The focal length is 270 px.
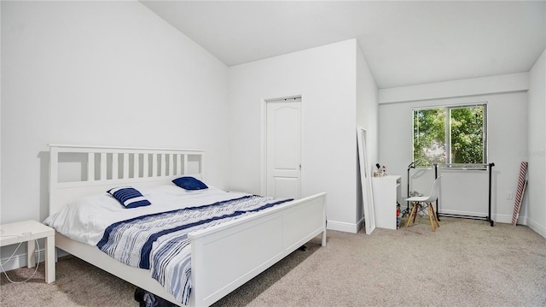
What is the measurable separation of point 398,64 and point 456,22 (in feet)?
3.95

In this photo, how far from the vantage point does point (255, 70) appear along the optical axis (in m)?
4.60

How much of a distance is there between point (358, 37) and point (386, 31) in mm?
351

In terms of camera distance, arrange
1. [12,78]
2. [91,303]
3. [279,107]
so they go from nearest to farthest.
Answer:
[91,303]
[12,78]
[279,107]

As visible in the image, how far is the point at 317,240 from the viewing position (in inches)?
130

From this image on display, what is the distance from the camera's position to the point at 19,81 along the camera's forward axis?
8.00 ft

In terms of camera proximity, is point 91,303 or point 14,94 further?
point 14,94

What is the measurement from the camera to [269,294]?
1969 millimetres

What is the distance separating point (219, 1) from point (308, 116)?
1.94 metres

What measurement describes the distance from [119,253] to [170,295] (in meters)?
0.54

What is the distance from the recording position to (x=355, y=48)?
12.0ft

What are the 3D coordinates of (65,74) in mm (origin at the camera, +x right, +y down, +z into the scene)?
(-2146, -811, 2738)

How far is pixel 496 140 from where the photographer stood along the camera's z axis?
180 inches

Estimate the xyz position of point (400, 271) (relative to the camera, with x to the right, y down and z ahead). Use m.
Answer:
(1.17, 1.08, 2.42)

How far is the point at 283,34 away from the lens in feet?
12.4

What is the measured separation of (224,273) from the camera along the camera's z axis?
1633 millimetres

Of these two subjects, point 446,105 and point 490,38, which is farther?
point 446,105

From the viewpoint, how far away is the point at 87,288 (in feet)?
6.81

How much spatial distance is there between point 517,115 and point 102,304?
20.0ft

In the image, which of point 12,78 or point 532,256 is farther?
point 532,256

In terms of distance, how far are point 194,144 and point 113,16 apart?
75.6 inches

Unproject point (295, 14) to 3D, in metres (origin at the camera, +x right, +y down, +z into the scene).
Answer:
(0.29, -1.75, 3.35)

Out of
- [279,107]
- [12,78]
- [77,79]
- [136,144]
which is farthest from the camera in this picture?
[279,107]
